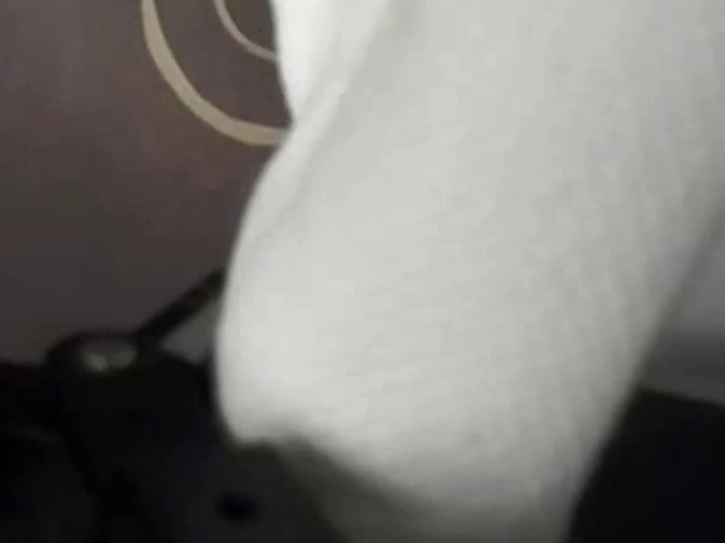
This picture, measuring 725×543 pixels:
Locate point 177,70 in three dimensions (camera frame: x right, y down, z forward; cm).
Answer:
(-3.6, -3.9, 25.2)

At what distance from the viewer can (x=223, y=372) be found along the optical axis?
0.389ft

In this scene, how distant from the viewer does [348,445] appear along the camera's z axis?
0.366 feet

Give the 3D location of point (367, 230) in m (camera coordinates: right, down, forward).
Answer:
(0.000, -0.003, 0.112)

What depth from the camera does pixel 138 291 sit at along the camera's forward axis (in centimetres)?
26.5

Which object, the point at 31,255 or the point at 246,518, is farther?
the point at 31,255

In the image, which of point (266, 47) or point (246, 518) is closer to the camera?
point (246, 518)

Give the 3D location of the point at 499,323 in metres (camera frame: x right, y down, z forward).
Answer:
(0.010, 0.004, 0.111)

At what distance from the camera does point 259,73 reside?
246 millimetres

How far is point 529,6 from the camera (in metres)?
0.108

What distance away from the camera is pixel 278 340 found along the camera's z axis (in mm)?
114

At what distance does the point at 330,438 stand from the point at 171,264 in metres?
0.154

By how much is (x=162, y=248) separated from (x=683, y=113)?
165mm

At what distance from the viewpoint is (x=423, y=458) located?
0.111 meters

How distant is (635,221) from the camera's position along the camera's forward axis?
111 millimetres

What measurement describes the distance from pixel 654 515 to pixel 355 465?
0.099 feet

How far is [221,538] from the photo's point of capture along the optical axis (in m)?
0.097

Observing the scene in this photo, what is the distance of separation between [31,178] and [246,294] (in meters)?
0.162

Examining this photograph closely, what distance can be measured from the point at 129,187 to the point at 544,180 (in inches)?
6.45

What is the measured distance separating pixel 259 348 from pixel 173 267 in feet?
0.489
